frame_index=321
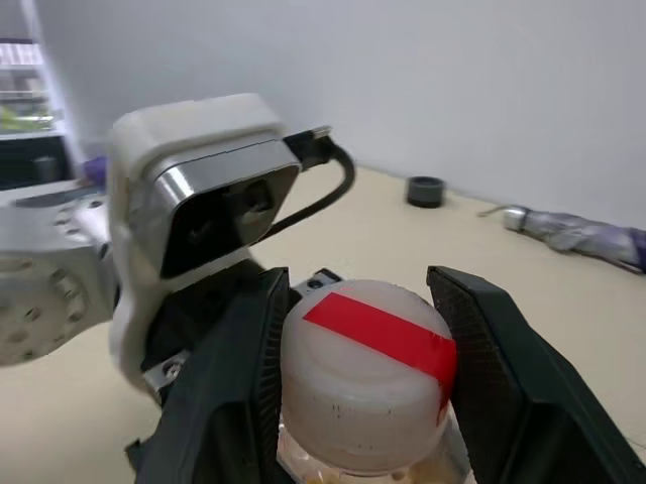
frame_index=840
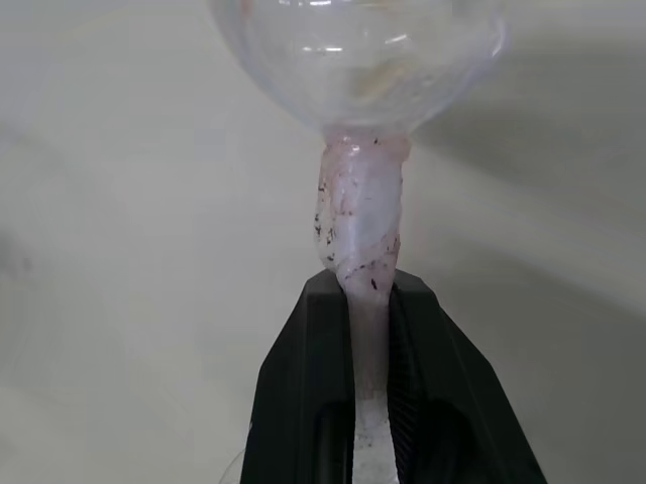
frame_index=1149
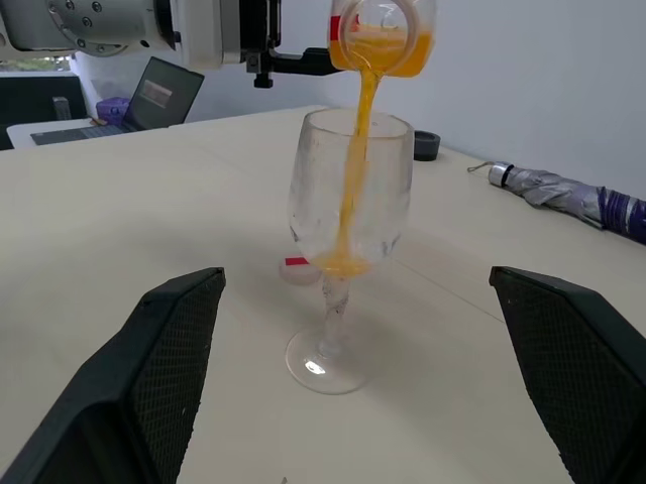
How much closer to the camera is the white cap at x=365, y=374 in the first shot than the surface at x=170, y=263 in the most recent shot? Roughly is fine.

12 inches

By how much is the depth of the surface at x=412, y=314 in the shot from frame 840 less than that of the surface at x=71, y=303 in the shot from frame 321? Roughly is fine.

4 inches

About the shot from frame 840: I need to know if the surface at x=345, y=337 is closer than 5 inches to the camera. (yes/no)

Yes

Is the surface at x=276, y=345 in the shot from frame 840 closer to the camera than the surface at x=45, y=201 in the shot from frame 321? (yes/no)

Yes

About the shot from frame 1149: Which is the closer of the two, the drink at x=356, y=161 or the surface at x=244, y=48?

The drink at x=356, y=161

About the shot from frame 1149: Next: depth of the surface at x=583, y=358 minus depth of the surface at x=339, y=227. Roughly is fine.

-6 inches

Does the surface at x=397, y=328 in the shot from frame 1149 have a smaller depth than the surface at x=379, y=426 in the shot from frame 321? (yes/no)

No

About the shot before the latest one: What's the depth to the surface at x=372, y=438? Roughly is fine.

3 inches

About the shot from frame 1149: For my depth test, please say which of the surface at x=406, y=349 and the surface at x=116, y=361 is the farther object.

The surface at x=406, y=349

